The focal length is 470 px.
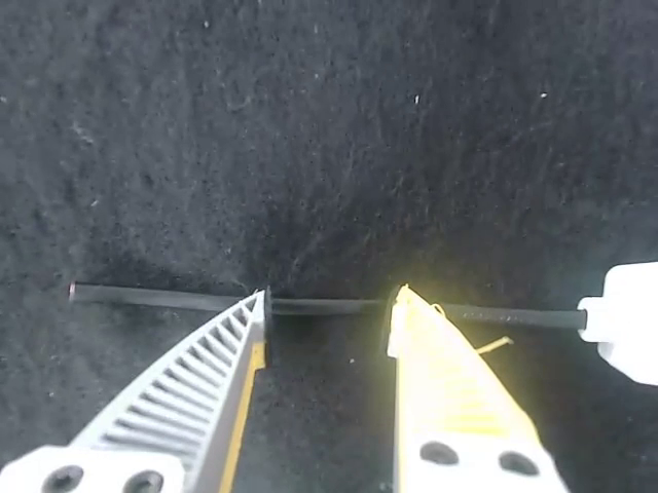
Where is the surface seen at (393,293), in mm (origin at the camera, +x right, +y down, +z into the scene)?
(20, 14, 123)

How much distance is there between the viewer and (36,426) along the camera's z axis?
0.12 meters

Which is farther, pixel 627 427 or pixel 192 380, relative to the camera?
pixel 627 427

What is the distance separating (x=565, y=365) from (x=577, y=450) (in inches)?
1.01

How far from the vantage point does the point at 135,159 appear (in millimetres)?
116

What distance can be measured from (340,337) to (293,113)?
0.06 meters

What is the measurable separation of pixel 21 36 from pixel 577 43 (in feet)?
0.45

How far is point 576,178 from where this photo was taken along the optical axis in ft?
0.40

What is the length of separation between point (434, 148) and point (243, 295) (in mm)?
62

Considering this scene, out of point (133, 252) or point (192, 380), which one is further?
point (133, 252)

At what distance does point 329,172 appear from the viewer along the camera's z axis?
11.8cm

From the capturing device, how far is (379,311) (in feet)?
0.41

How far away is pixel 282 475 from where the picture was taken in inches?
5.07

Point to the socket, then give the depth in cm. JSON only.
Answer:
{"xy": [627, 317], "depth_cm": 11.4}

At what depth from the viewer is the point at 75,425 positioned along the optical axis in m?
0.12

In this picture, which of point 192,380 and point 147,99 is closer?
point 192,380

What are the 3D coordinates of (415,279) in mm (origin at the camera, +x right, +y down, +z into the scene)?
(26, 10, 123)

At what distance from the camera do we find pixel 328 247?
12.1cm
